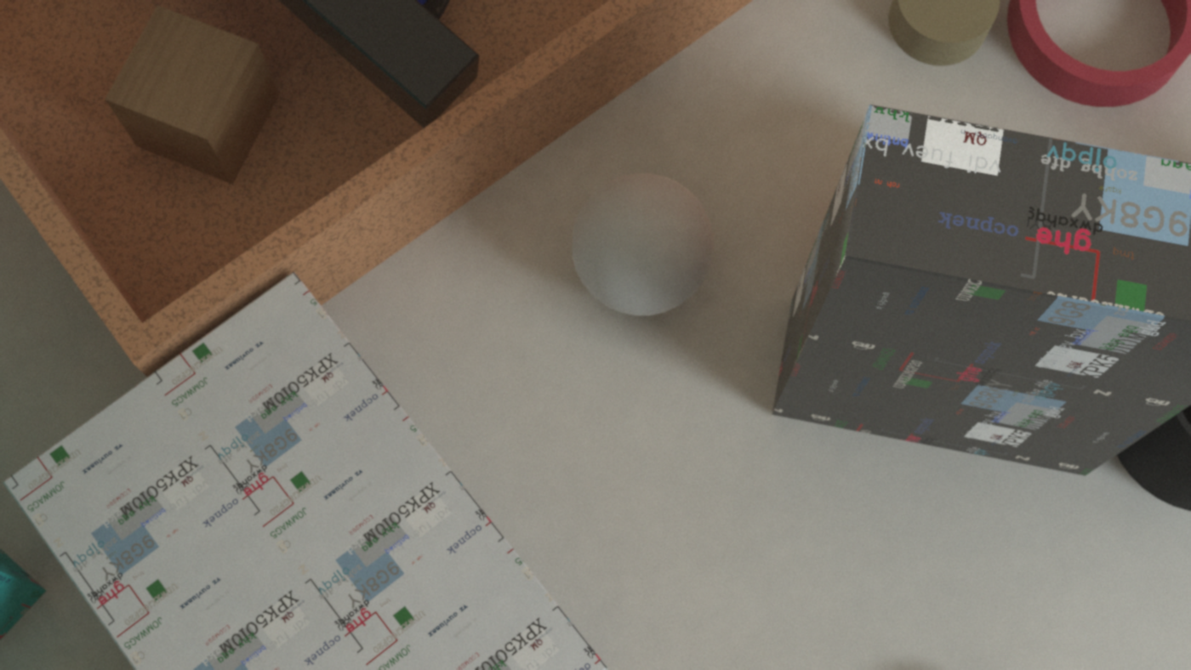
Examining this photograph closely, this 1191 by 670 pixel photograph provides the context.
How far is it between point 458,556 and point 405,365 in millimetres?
127

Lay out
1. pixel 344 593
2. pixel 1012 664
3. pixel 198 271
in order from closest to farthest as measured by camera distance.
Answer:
pixel 344 593, pixel 1012 664, pixel 198 271

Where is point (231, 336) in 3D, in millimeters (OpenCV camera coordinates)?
(-159, 1, 675)

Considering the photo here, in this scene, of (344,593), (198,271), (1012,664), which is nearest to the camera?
(344,593)

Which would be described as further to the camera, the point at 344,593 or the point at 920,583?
the point at 920,583

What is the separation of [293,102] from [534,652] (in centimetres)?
31.4

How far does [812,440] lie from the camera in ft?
2.400

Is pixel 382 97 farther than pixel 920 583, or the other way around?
pixel 382 97

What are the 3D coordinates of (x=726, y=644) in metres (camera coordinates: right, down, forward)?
(0.060, 0.141, 0.703)

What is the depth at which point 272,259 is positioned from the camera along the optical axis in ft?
2.222

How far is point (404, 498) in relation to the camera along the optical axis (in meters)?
0.654

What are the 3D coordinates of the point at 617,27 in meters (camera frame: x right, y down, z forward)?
(0.010, -0.142, 0.713)

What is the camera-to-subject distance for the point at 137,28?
79.1cm

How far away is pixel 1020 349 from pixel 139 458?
1.201 feet

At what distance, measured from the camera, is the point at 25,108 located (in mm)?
777

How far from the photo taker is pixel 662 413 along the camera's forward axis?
0.735 m

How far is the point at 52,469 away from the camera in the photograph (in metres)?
0.657

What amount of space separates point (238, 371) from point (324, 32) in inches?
6.69

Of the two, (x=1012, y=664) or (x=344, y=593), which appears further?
(x=1012, y=664)

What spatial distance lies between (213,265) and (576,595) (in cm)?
23.9

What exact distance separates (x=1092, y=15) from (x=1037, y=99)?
2.29 inches

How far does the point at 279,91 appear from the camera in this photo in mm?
781

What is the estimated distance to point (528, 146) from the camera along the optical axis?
760 millimetres
